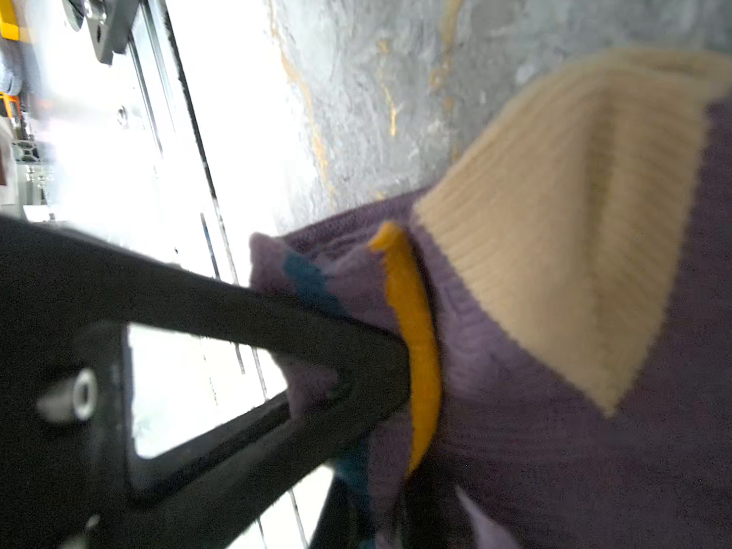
measured depth of the point at column 415, row 544: 6.1 cm
closest between the point at column 59, row 145 and the point at column 347, row 175: the point at column 347, row 175
range to the point at column 91, row 20: 20.0 cm
the point at column 52, row 41 z distance from camera: 32.0 cm
camera depth of the point at column 530, row 23: 6.1 cm
